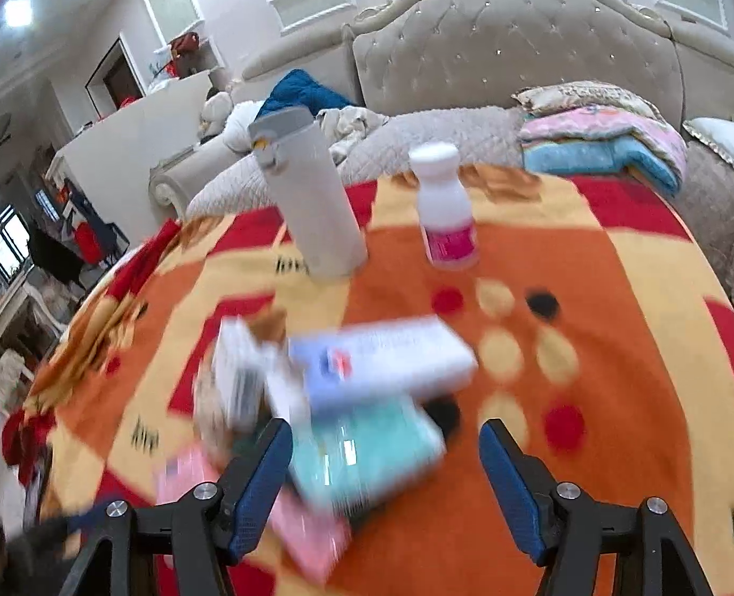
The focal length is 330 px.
Guess how far the blurred teal pack @ [368, 458] is from the lens.
15.1 cm
Guess how far the point at [251, 347] is from the lens.
22.3 cm
Guess how far the point at [155, 315] is from the lens.
40.1 cm
Guess how far the point at [129, 142] is from the lens.
126.6 cm
